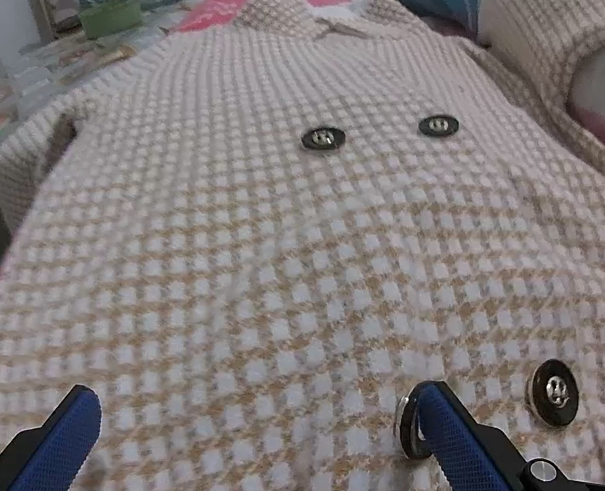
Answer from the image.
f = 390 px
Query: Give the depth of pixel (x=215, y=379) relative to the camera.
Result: 13.8 centimeters
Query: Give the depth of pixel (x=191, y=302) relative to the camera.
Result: 16.6 centimeters
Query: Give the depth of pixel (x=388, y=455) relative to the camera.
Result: 11.0 centimeters
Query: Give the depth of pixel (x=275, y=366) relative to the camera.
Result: 13.9 centimeters
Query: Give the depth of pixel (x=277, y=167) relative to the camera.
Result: 22.2 centimeters
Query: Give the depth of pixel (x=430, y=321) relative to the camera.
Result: 14.4 centimeters
